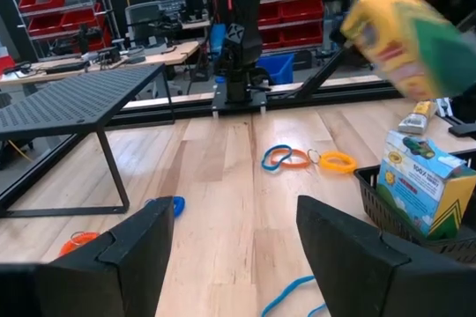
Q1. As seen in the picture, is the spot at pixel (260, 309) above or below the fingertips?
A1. below

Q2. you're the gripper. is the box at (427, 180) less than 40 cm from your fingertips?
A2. yes

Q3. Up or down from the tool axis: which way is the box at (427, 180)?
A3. down

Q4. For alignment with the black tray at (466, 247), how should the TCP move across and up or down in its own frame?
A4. right: 206 mm, then down: 96 mm

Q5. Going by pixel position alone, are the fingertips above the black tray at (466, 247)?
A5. yes

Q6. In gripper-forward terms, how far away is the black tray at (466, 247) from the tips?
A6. ~105 mm

